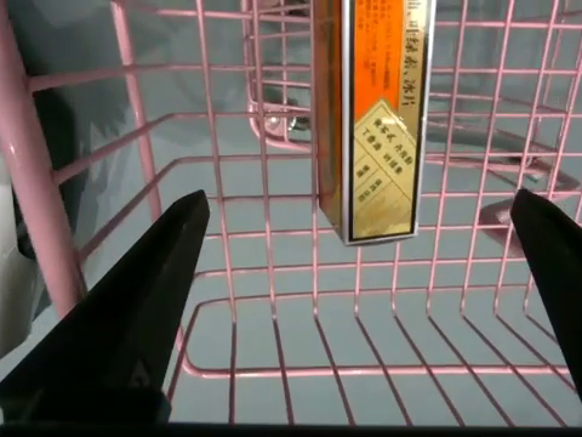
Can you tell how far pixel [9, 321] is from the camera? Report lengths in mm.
Roughly 699 millimeters.

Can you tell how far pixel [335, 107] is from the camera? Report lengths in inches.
Roughly 6.2 inches.

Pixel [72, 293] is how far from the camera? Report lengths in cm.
Roughly 10.2 centimeters.

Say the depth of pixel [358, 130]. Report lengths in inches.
Roughly 6.0 inches.

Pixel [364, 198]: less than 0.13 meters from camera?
No.

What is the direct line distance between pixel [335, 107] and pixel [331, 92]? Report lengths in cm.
Roughly 0.8 centimeters.

